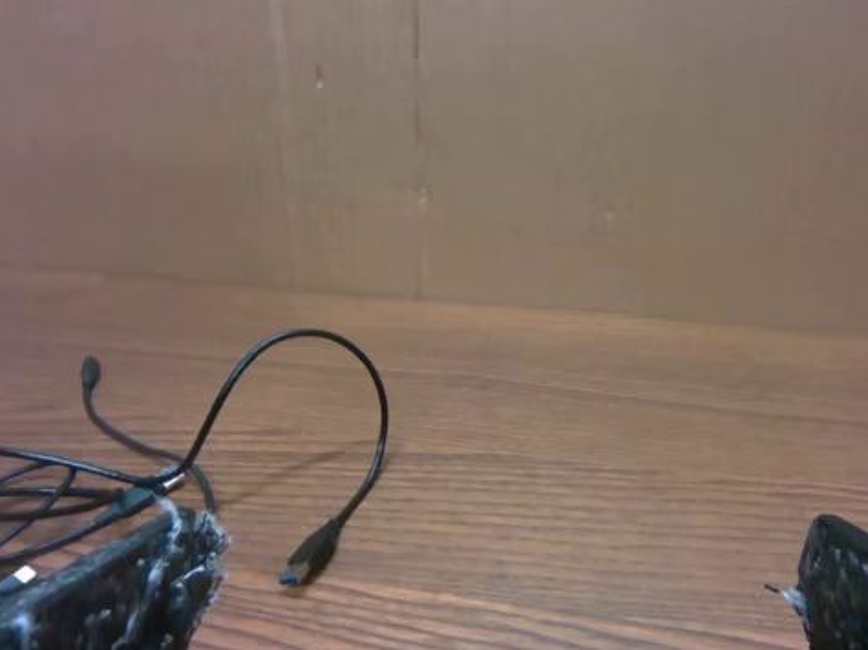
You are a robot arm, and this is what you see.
Q1. Exercise: find the lateral displacement from the fingertips to the plug at 311,555.
a: right: 11.2 centimeters
b: left: 11.2 centimeters
A1. b

Q2. in gripper frame, up/down to the plug at 311,555?
a: down: 17.6 centimeters
b: up: 17.6 centimeters
A2. a

Q3. how far forward along the tool axis is the plug at 311,555 relative to the finger tips
a: 10.9 centimeters
b: 7.1 centimeters
c: 16.7 centimeters
d: 4.6 centimeters
A3. c

